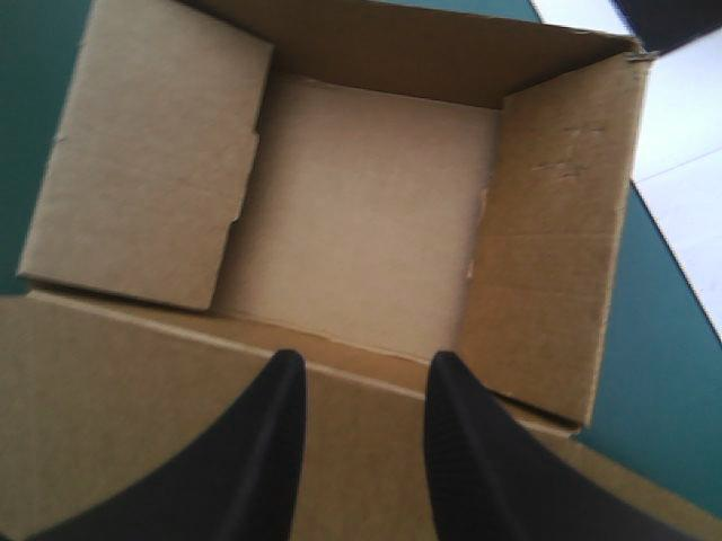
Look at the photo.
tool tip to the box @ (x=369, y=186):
26 centimeters
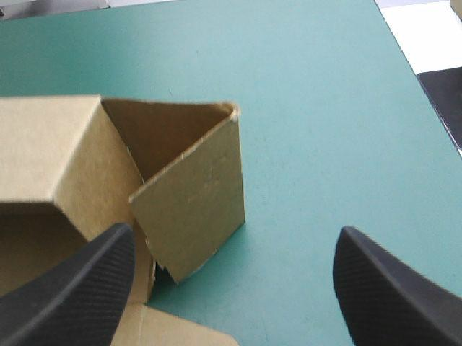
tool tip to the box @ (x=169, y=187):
14 centimeters
